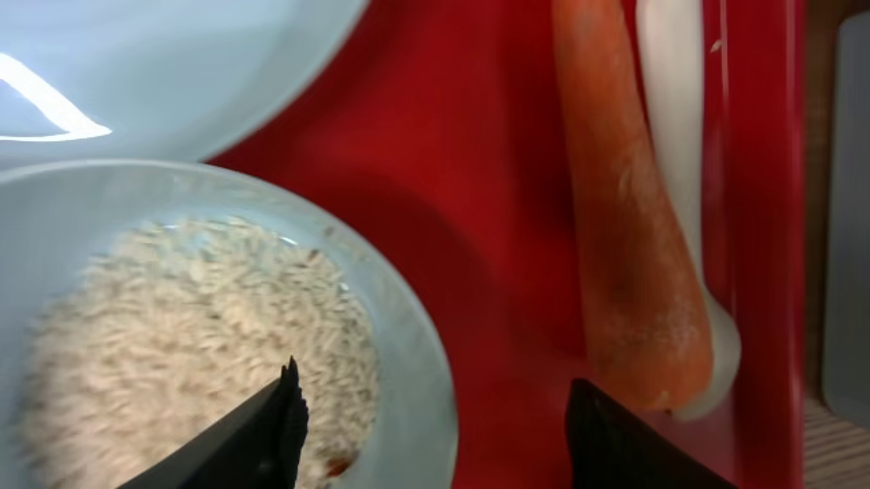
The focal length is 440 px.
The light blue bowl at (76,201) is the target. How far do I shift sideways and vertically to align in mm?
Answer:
83 millimetres to the left, 37 millimetres up
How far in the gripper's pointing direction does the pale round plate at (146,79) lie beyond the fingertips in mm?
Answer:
42 millimetres
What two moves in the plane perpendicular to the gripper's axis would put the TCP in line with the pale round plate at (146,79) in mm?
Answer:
69 millimetres to the left, 62 millimetres up
